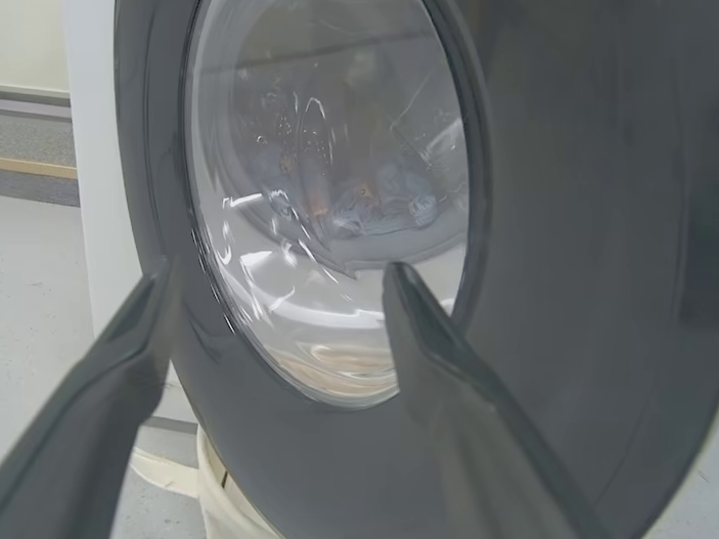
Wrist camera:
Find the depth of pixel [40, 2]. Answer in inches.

roughly 52.8 in

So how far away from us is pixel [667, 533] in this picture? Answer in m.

roughly 0.726 m

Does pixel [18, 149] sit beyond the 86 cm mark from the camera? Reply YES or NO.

YES

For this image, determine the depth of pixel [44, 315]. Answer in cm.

roughly 91.3 cm

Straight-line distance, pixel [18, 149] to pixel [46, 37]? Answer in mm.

roughly 385 mm

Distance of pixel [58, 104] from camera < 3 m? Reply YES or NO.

YES

